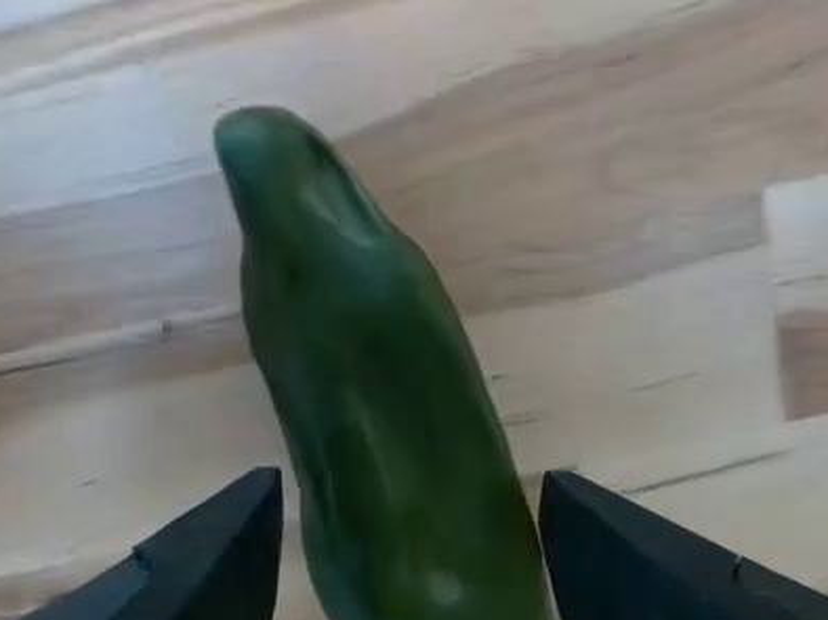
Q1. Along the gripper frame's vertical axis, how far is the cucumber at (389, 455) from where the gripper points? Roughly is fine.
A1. Up by 1 cm.

